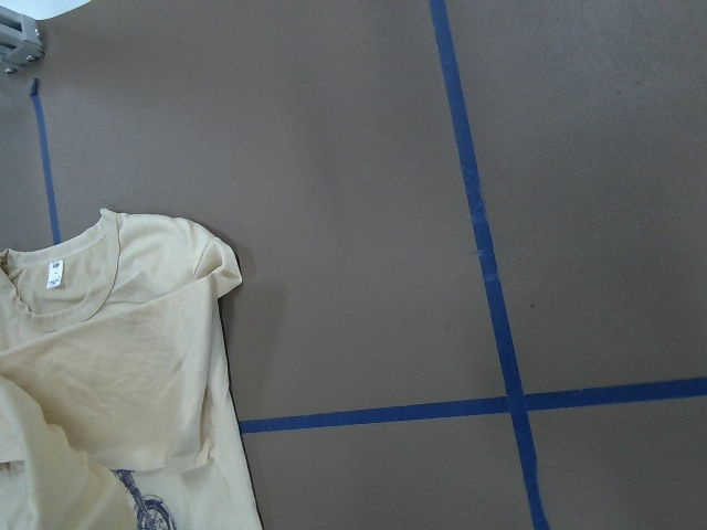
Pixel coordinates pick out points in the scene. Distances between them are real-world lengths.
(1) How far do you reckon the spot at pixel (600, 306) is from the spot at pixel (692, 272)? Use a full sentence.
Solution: The actual distance between the spot at pixel (600, 306) and the spot at pixel (692, 272) is close to 2 in.
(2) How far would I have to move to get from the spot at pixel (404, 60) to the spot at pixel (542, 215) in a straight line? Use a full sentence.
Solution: The straight-line distance between the spot at pixel (404, 60) and the spot at pixel (542, 215) is 5 in.
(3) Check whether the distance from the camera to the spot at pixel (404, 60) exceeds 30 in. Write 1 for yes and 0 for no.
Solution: 0
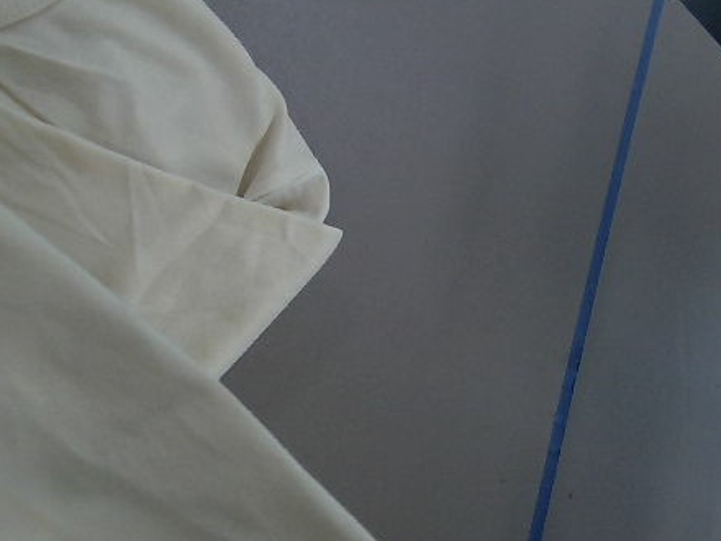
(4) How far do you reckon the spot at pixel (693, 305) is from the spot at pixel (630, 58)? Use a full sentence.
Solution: The actual distance between the spot at pixel (693, 305) and the spot at pixel (630, 58) is close to 7 in.
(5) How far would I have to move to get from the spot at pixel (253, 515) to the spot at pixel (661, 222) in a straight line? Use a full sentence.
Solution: The straight-line distance between the spot at pixel (253, 515) and the spot at pixel (661, 222) is 15 in.
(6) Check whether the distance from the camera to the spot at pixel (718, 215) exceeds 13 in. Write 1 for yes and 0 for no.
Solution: 1
